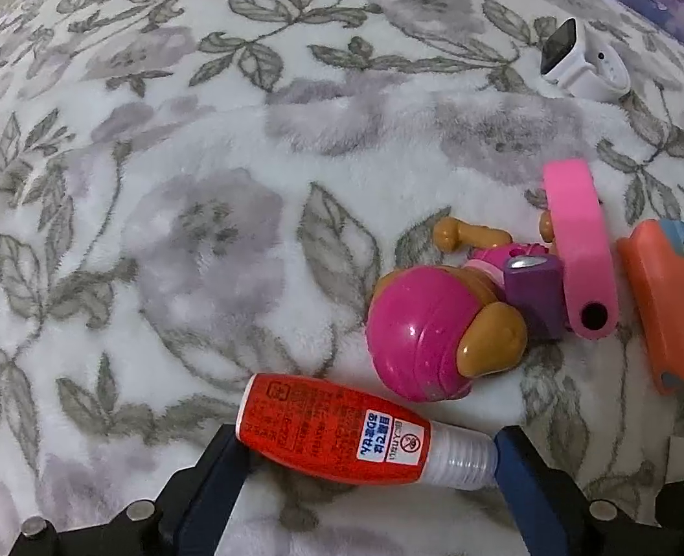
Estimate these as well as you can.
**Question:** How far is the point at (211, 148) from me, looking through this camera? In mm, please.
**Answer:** ~149mm

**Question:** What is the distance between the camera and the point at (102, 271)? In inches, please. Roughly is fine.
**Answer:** ~5in

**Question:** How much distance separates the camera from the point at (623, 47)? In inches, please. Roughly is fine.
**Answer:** ~8in

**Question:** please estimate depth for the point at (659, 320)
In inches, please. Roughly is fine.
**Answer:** ~4in

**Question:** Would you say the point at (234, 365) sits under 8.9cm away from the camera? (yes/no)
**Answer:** no

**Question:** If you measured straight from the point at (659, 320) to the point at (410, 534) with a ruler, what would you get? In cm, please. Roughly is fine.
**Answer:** ~12cm

